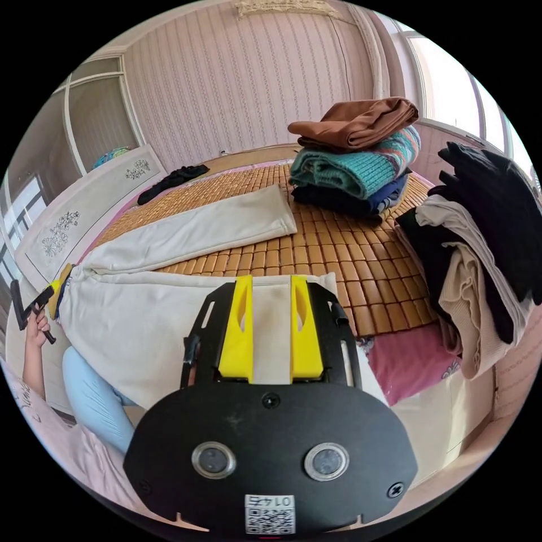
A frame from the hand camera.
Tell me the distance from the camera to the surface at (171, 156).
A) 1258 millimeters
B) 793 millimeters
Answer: A
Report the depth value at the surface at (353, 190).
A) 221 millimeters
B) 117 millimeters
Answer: A
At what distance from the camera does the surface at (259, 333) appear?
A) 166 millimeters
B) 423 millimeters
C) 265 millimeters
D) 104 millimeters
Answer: A
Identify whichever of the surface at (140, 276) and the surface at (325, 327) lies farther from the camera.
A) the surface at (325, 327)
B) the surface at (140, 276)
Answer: B
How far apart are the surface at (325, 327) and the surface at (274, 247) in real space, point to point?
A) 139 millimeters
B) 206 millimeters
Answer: B
